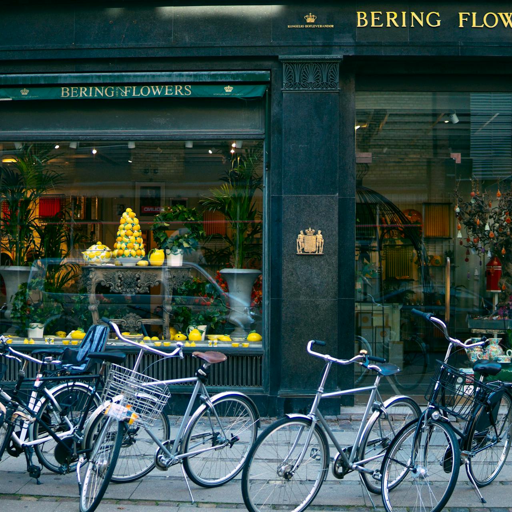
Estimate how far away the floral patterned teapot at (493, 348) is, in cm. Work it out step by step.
Endpoints: (494, 338), (494, 359)
Physical size ≈ 29.5 cm
Apparent size = 359 - 338 = 21 px
Focal length ≈ 640 px
Depth = focal length × physical size / apparent size = 640 × 29.5 / 21 = 899.0 cm
